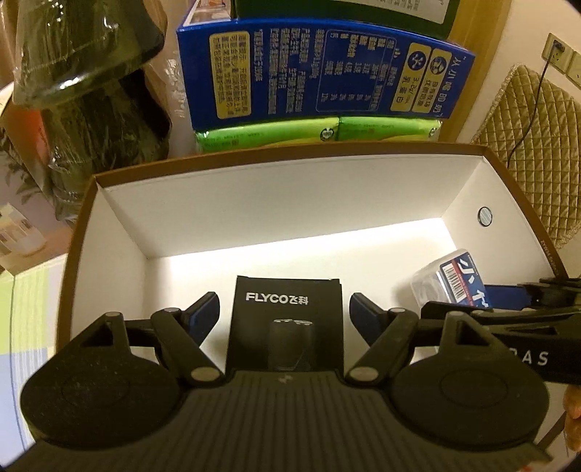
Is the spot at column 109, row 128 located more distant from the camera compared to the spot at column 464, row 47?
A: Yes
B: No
B: No
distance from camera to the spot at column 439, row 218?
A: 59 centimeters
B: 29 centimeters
B: 29 centimeters
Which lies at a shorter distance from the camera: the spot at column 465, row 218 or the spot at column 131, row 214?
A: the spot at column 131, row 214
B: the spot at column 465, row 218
A: the spot at column 131, row 214
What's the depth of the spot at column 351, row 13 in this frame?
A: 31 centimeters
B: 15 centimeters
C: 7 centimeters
B: 15 centimeters
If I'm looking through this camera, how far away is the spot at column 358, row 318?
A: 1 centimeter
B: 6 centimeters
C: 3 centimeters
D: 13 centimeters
D: 13 centimeters
